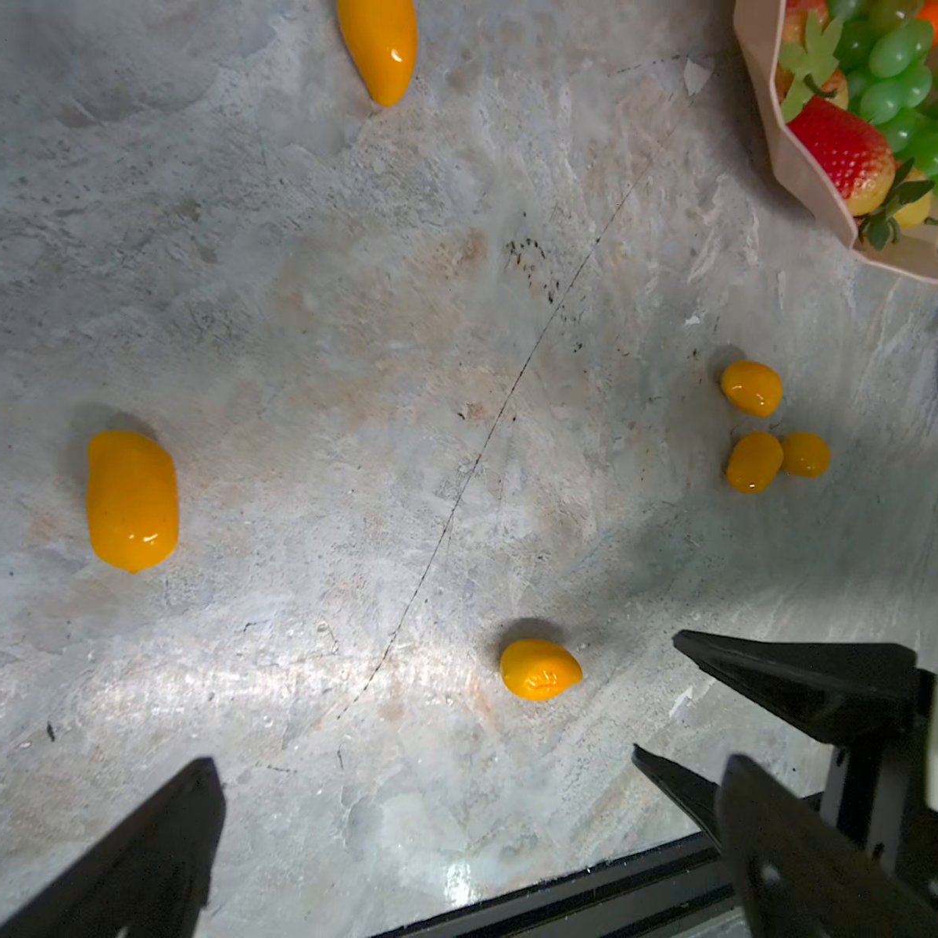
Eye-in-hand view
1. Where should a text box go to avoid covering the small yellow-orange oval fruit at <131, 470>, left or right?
right
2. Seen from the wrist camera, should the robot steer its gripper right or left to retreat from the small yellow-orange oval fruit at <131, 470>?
right
